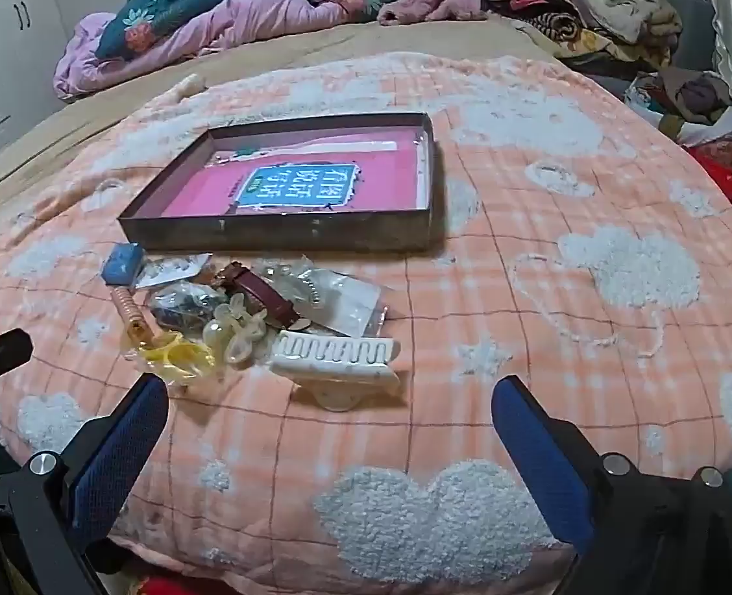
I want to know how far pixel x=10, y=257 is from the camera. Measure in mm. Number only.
391

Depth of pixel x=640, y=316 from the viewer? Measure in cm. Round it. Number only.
26

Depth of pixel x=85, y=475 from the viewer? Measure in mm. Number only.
64

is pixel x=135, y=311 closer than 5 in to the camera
no

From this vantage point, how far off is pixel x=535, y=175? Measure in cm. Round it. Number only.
39

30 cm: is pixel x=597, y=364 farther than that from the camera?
no

